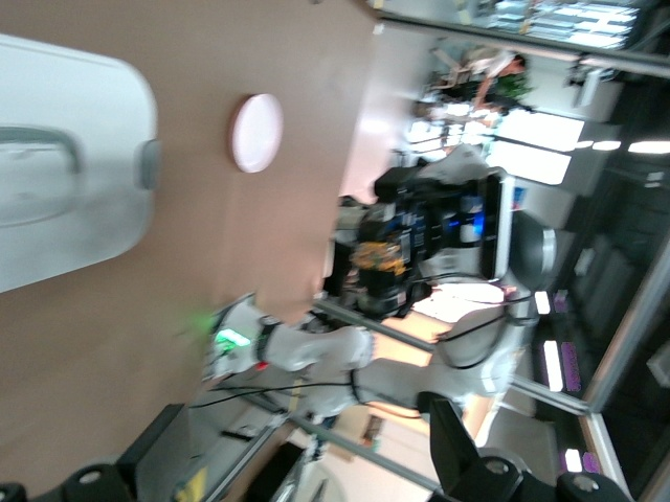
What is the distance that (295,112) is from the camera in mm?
1117

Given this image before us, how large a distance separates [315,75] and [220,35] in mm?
434

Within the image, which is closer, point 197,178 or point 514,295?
point 514,295

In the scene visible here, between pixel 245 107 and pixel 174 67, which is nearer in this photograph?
pixel 174 67

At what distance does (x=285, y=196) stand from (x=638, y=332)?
1252 millimetres

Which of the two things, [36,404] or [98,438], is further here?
[98,438]

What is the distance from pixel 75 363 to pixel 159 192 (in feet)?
1.081

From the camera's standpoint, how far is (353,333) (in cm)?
108.5

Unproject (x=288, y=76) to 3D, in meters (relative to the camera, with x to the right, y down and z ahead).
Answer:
(-0.127, -0.454, 1.025)

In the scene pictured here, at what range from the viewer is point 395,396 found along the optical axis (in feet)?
2.912

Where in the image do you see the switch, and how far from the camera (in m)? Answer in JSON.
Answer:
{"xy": [381, 259], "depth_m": 0.330}

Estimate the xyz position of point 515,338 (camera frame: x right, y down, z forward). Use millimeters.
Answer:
(284, 133, 648)

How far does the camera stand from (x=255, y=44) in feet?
2.846

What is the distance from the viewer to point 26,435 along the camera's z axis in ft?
2.126

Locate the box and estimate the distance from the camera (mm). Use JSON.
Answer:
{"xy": [64, 179], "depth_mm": 463}

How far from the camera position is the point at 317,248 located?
1.635 meters

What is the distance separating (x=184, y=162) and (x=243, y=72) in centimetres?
24.2

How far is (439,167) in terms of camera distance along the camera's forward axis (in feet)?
1.484

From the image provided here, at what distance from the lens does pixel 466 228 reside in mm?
426
